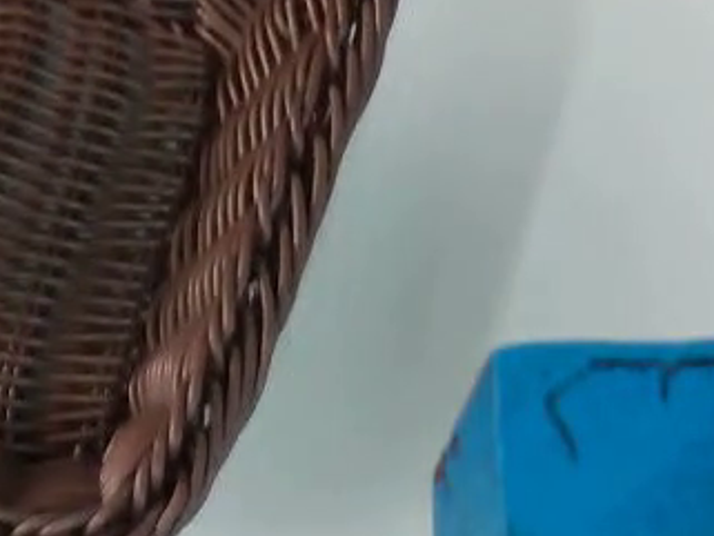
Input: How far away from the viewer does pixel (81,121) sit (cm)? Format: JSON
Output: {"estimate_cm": 36.4}
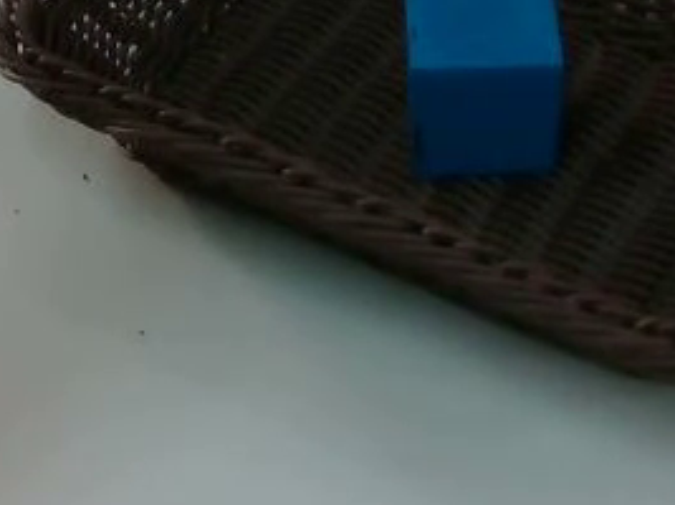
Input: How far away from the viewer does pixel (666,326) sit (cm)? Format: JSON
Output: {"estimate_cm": 41.9}
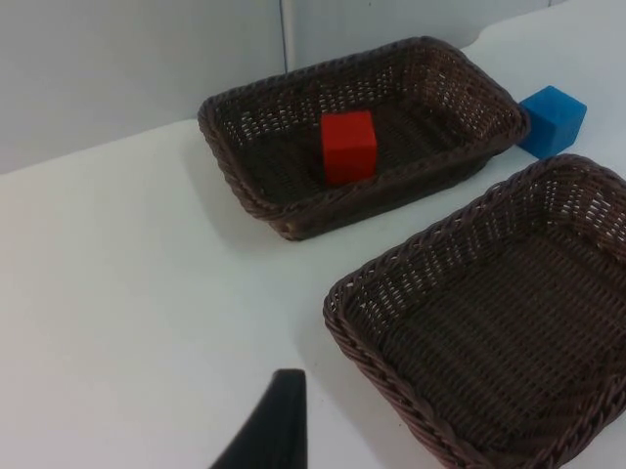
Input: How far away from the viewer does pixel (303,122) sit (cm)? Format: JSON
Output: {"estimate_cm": 65.7}
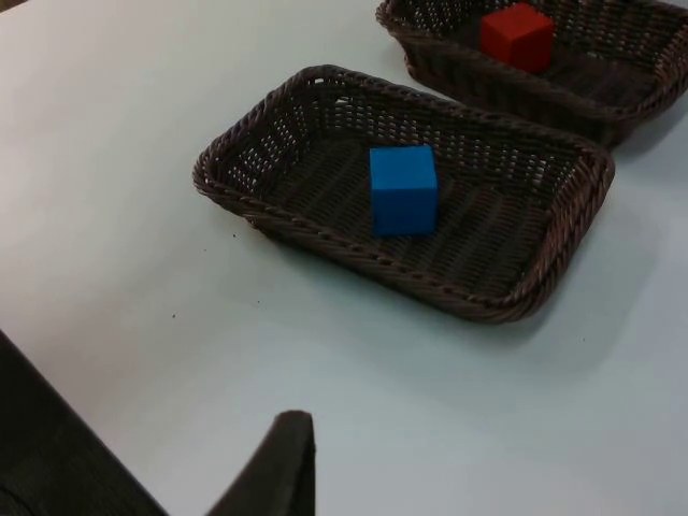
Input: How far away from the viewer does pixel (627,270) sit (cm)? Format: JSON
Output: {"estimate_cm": 50.5}
